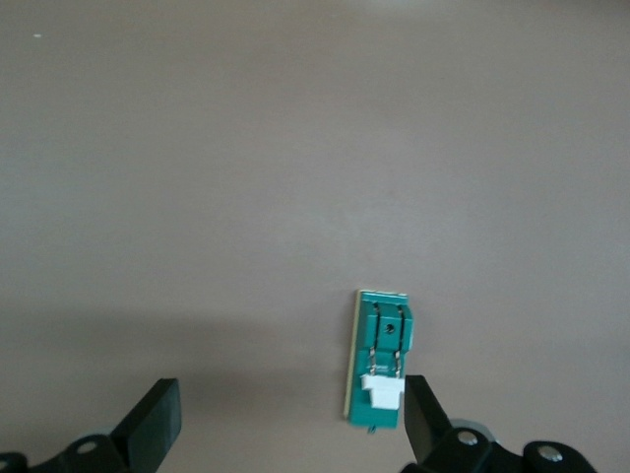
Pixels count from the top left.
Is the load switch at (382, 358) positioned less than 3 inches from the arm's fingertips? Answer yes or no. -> No
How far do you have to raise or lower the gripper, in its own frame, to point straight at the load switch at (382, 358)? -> Down: 2.1 inches
